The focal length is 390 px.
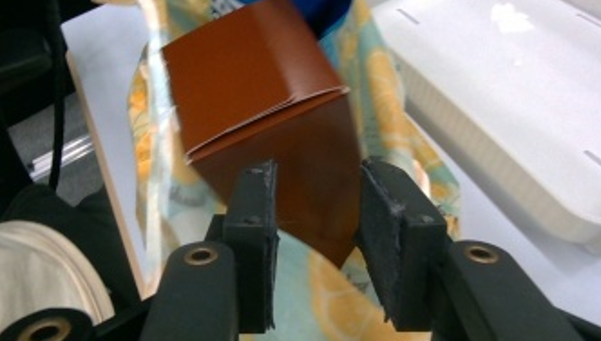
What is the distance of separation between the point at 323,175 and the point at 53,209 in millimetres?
388

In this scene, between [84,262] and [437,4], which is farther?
[437,4]

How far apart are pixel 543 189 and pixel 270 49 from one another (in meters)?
0.217

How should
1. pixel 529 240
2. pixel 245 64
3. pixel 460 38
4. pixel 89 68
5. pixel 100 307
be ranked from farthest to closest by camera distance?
1. pixel 89 68
2. pixel 460 38
3. pixel 100 307
4. pixel 529 240
5. pixel 245 64

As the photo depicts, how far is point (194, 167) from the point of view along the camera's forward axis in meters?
0.093

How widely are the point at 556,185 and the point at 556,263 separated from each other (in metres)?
0.059

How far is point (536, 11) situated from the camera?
1.269ft

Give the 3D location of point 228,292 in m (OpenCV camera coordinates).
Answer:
(-0.011, 0.019, 0.060)

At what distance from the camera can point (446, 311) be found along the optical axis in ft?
0.237

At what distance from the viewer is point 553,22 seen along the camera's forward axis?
37.4 centimetres

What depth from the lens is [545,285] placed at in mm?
245

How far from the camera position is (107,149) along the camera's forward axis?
38.0 cm

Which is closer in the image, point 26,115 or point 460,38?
point 460,38

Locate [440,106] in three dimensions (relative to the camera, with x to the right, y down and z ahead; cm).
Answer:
(10.9, -5.0, 30.8)

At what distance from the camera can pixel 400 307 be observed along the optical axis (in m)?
0.080

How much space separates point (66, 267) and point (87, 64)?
0.265 m

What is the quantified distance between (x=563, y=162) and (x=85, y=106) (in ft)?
1.485

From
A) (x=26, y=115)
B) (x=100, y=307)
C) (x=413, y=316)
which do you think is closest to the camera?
(x=413, y=316)

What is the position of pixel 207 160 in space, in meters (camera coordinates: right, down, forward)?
(-0.022, -0.002, 0.093)

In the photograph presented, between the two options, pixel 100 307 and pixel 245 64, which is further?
pixel 100 307

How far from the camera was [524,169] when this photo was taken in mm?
253

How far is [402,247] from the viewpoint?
0.077 meters

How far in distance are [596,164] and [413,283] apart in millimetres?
281
